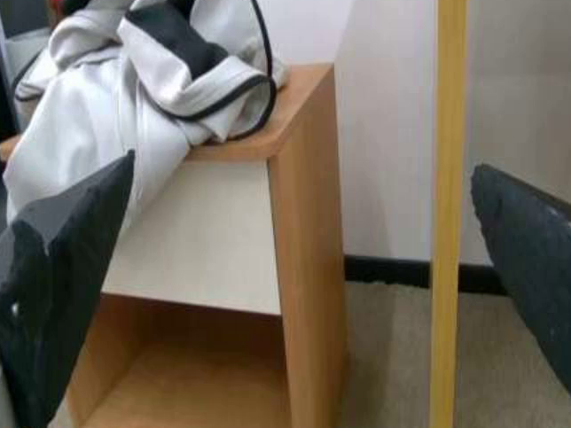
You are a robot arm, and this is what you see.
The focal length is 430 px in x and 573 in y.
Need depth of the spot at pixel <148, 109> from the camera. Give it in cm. 44.5 cm.
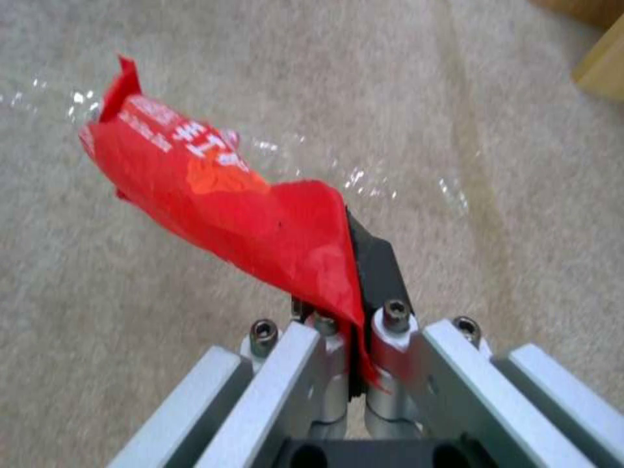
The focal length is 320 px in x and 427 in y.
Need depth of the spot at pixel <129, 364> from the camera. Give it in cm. 22.8 cm.
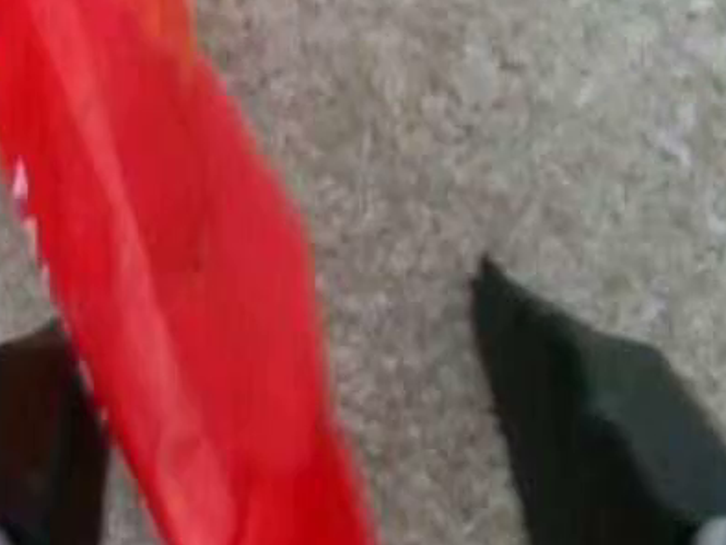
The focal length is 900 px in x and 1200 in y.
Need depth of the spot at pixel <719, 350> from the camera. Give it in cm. 13.9 cm.
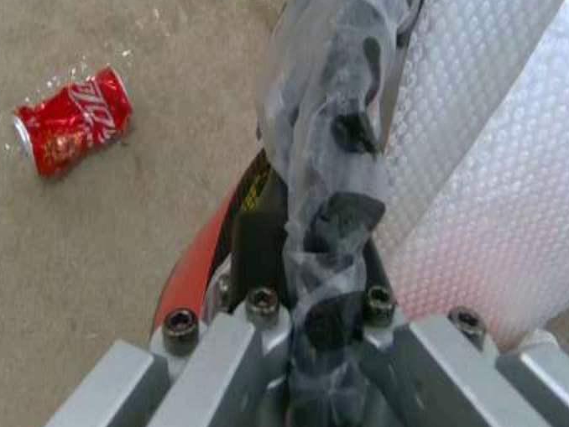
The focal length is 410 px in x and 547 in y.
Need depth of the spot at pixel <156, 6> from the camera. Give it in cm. 59.0 cm.
